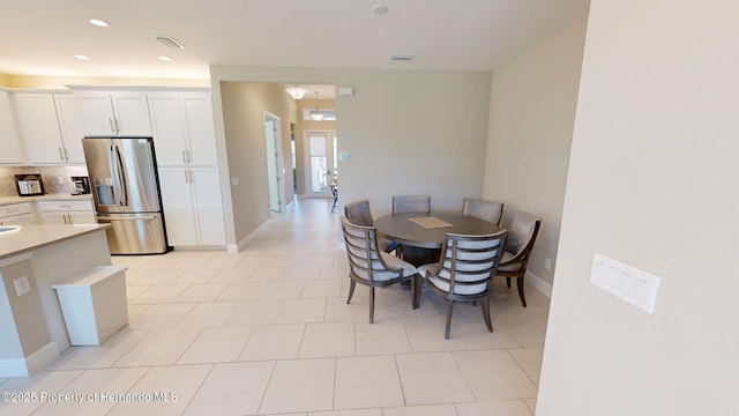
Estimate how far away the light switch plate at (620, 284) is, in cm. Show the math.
Opposite edges: (590, 270), (657, 296)
Physical size ≈ 21.3 cm
Size in the image = √((657 - 590)² + (296 - 270)²) = 72 px
Focal length ≈ 280 px
Depth = focal length · physical size / size in the image = 280 · 21.3 / 72 = 82.8 cm
